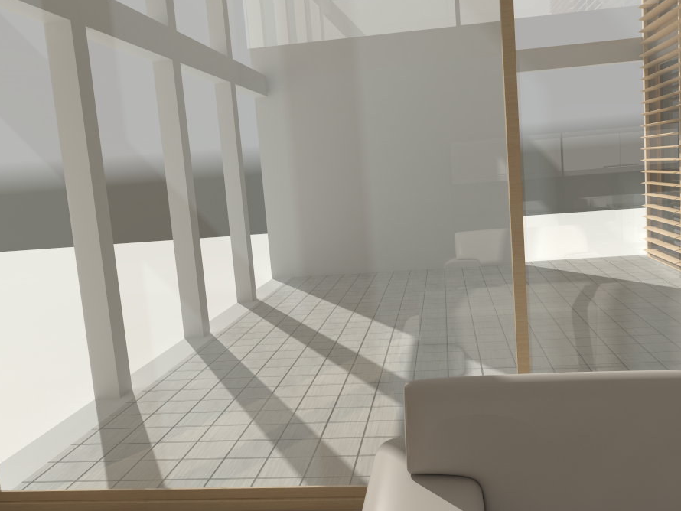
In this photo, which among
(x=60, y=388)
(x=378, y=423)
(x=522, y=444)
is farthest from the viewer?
(x=60, y=388)

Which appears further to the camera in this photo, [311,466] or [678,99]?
[311,466]

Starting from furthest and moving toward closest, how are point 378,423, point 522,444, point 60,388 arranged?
1. point 60,388
2. point 378,423
3. point 522,444

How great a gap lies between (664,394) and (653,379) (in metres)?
0.05

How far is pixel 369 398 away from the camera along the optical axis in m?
3.02

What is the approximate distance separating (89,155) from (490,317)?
6.25ft

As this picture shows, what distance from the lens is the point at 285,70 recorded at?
288 cm

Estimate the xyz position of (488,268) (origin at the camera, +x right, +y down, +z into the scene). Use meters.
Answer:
(0.63, 0.06, 2.87)

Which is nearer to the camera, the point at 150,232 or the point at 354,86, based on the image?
the point at 354,86

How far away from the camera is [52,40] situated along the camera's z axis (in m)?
3.01

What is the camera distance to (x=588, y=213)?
108 inches

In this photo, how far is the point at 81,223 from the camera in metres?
3.11

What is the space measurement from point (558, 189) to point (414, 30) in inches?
34.6

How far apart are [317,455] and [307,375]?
0.38 m

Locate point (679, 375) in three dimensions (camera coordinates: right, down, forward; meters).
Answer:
(1.02, 0.36, 2.03)

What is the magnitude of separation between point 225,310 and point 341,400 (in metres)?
0.66

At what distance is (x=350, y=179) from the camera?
290 cm

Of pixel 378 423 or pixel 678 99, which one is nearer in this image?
pixel 678 99

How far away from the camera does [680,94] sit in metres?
2.64

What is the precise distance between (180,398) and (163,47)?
1.57m

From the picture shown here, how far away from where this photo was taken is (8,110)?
309 cm

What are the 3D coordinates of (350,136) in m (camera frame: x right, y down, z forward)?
(0.04, -0.50, 2.88)

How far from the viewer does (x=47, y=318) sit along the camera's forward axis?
319 centimetres
